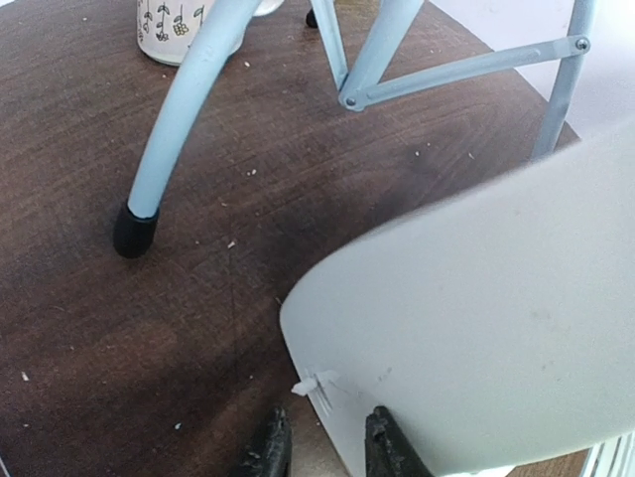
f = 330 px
depth check: the point at (389, 136) vs the point at (459, 358), which is farther
1. the point at (389, 136)
2. the point at (459, 358)
1
Depth estimate for the point at (514, 437), please.
1. 11.7cm
2. 6.6cm
3. 3.7cm
4. 2.1cm
2
Can you tell me whether the point at (184, 133) or the point at (227, 173) is closer to the camera?
1. the point at (184, 133)
2. the point at (227, 173)
1
